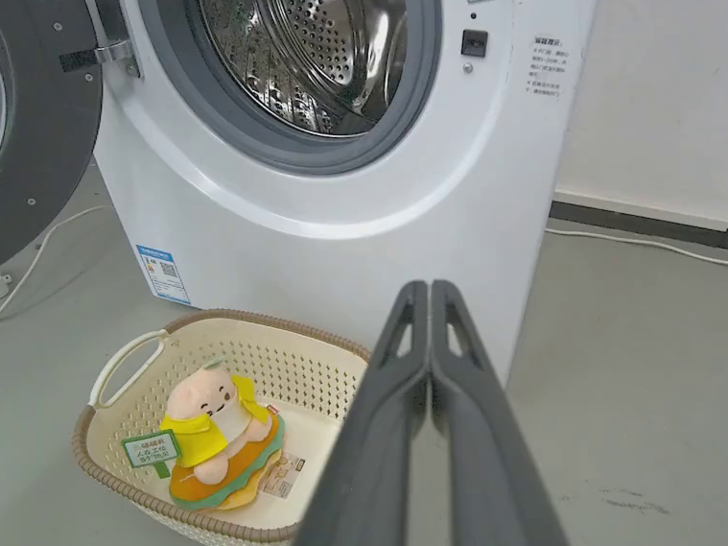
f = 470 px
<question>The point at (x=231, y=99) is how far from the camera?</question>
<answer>24.0 inches</answer>
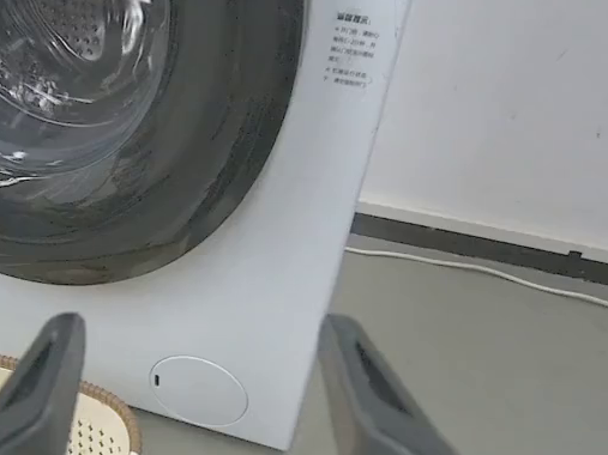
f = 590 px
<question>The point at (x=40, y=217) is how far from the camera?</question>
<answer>19.2 inches</answer>
